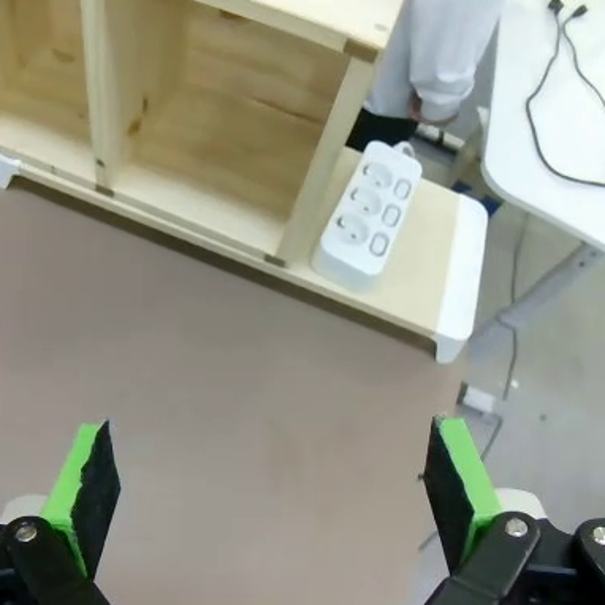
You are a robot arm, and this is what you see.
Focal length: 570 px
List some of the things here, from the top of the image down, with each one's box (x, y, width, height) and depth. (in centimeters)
white power strip: [312, 141, 109, 150], 56.5 cm
wooden shelf: [290, 149, 198, 184], 59.1 cm

